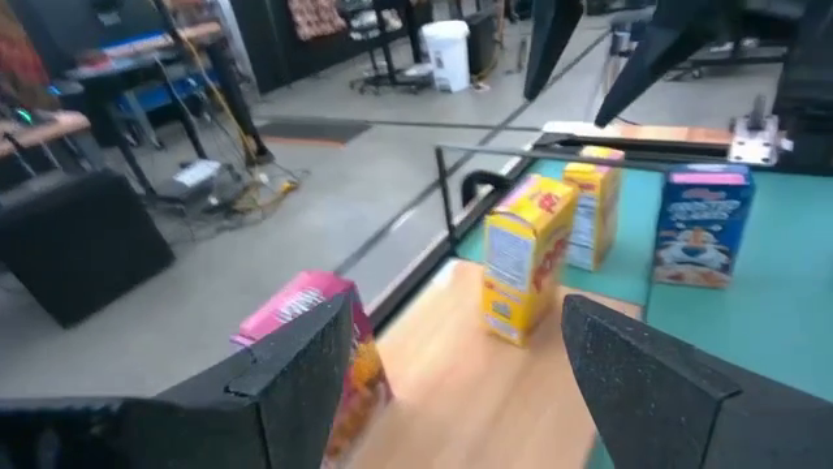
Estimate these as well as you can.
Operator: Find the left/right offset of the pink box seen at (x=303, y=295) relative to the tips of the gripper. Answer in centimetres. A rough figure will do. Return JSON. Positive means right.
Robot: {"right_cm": -8}
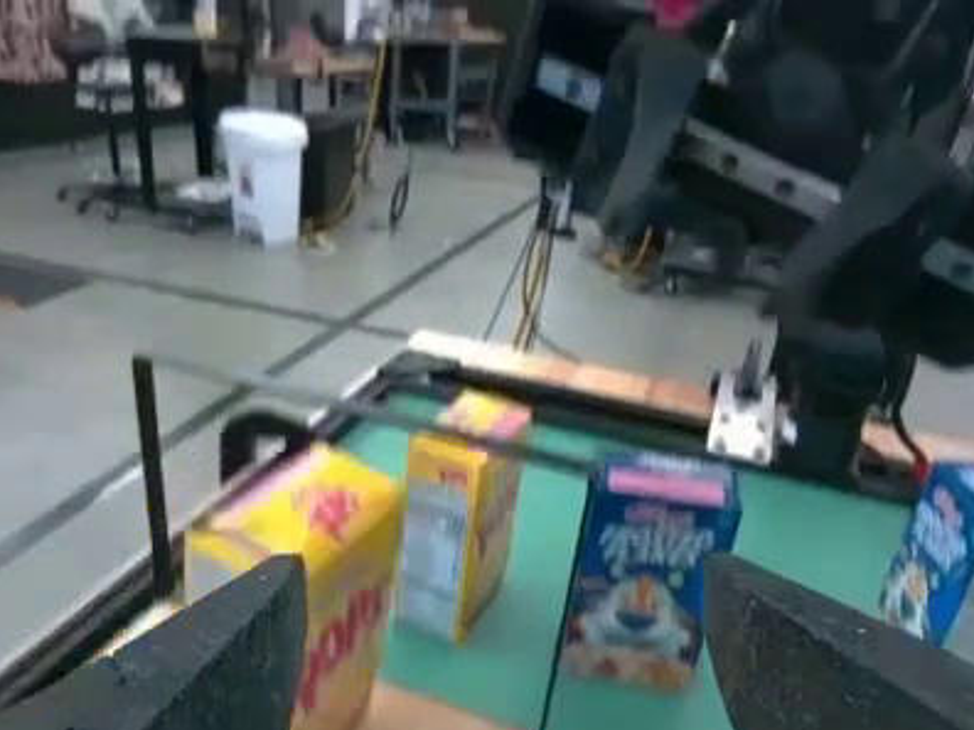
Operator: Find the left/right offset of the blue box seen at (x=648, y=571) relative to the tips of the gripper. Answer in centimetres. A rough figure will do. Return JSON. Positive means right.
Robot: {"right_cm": 9}
